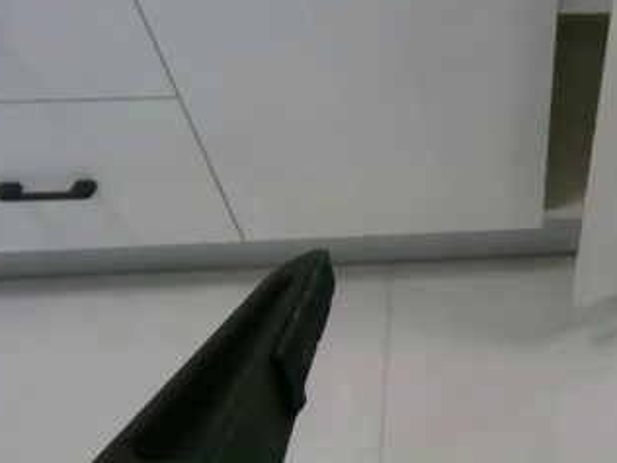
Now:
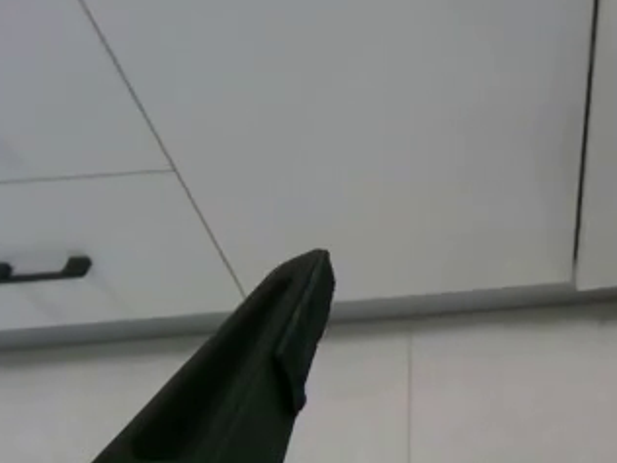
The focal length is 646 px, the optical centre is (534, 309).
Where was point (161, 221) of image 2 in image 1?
[163, 148]
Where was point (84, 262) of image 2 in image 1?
[91, 185]
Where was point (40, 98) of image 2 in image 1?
[60, 21]
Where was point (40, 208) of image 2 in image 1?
[52, 128]
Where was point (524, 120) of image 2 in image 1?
[500, 67]
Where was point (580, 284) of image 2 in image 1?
[551, 234]
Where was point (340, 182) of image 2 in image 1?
[331, 119]
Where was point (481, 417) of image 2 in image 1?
[453, 353]
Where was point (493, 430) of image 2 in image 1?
[463, 365]
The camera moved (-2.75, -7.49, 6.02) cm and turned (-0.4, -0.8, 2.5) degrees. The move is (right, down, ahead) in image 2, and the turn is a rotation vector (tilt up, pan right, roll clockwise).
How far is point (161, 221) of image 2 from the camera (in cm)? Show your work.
In image 1: (163, 148)
Lens distortion: small
Without the rotation = (163, 148) rotated by (0.4, 0.8, -2.5) degrees = (168, 161)
Disparity in y = 161 − 221 = -60 px
Pixels from centre = 161 − 309 = -148 px
Depth = (focal length × move down − pixels from centre × move ahead) / disparity = (646 × (-7.49) − (-148) × 6.02) / (-60) = (-4838.54 − (-890.96)) / (-60) = -3947.58 / (-60) = 65.8 cm
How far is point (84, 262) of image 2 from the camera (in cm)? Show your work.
In image 1: (91, 185)
Lens distortion: small
Without the rotation = (91, 185) rotated by (0.4, 0.8, -2.5) degrees = (99, 201)
Disparity in y = 201 − 262 = -61 px
Pixels from centre = 201 − 309 = -108 px
Depth = (focal length × move down − pixels from centre × move ahead) / disparity = (646 × (-7.49) − (-108) × 6.02) / (-61) = (-4838.54 − (-650.16)) / (-61) = -4188.38 / (-61) = 68.7 cm
